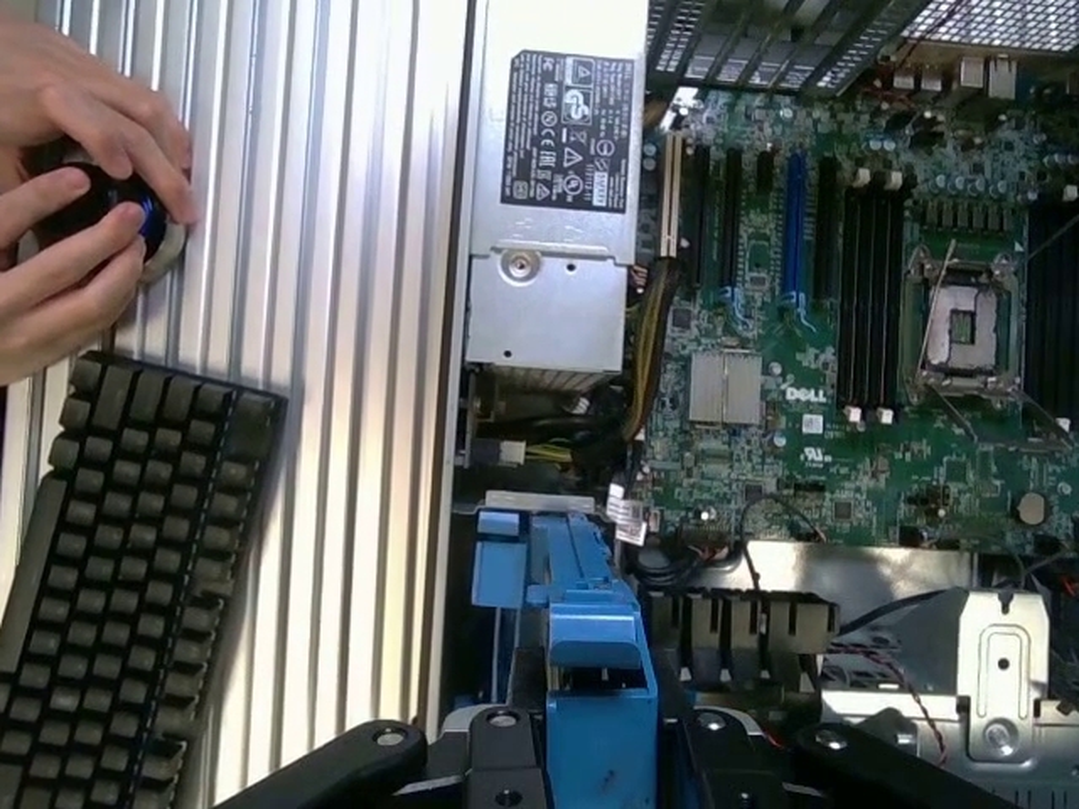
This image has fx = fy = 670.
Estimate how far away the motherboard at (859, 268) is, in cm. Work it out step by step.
Physical span ≈ 28.7 cm
Edge pixels: (859, 93), (859, 545)
Apparent span = 545 − 93 = 452 px
Depth = focal length × physical span / apparent span = 670 × 28.7 / 452 = 42.5 cm
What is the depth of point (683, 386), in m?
0.408
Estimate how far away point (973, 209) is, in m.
0.419
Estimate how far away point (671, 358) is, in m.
0.408
